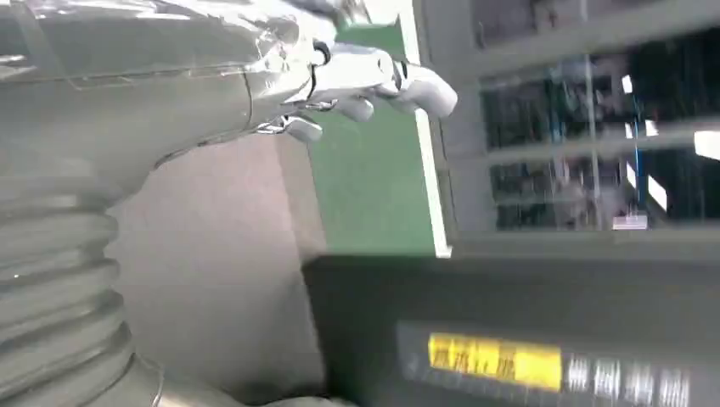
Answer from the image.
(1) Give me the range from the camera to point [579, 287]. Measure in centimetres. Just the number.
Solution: 20.0
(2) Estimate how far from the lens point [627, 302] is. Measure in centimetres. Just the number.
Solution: 18.9
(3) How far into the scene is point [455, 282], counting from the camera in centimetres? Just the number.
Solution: 24.0
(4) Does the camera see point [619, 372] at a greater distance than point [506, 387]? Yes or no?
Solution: No.
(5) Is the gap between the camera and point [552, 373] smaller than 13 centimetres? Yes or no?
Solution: No.
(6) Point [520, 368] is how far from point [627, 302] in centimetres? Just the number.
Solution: 7.6
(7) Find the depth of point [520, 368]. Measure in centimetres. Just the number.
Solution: 22.8
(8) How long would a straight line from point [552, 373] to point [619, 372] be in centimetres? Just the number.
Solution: 3.5
